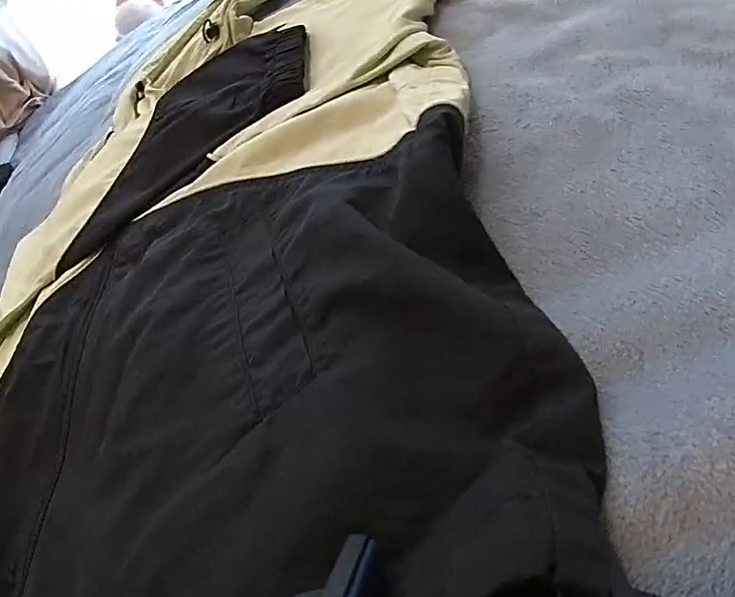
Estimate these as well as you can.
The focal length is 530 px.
farther target (pixel <574, 538>, pixel <565, 378>): pixel <565, 378>
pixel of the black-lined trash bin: not in frame
pixel of the jacket: <232, 334>
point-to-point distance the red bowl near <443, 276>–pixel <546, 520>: can't see any red bowl
